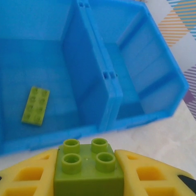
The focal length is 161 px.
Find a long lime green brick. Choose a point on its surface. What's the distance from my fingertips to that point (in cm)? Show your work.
Where the fingertips would meet: pixel (88, 159), depth ≈ 9.3 cm
Long lime green brick: pixel (36, 106), depth ≈ 26.5 cm
Ahead = object depth - fingertip depth = 26.5 - 9.3 = 17.2 cm
Right of the fingertips ≈ -8.6 cm
Down from the fingertips ≈ -2.3 cm
Straight-line distance = √(ahead² + right² + down²) = √(17.2² + (-8.6)² + (-2.3)²) = 19.4 cm
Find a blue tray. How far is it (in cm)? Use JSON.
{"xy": [81, 61], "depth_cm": 26.8}
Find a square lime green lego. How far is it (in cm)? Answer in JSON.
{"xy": [88, 161], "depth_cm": 7.8}
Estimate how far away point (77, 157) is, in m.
0.08
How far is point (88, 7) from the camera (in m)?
0.27
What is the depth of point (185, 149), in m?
0.36
